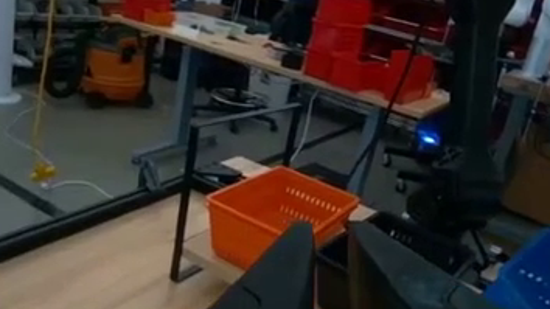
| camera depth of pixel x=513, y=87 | 200 centimeters |
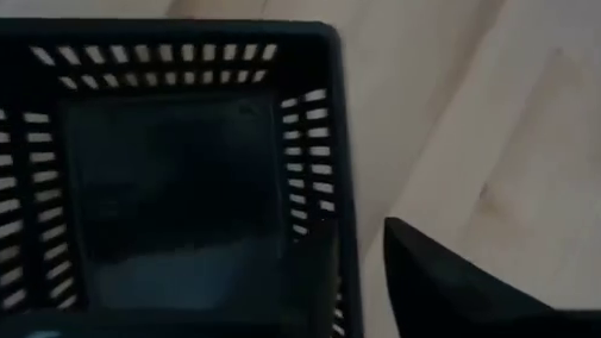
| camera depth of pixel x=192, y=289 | 17 centimeters |
